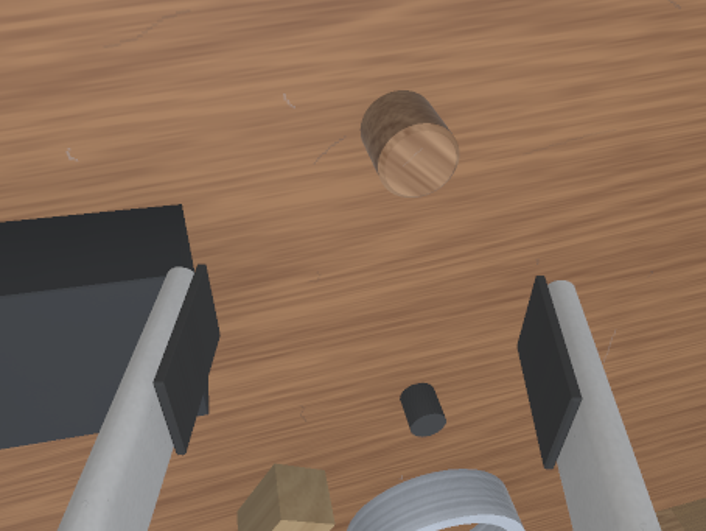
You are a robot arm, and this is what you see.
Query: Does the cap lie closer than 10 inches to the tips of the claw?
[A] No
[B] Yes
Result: [B]
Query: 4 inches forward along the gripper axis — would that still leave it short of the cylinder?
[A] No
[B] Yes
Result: [A]
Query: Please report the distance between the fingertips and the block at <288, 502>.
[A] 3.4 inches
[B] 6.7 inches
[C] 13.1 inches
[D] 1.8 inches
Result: [B]
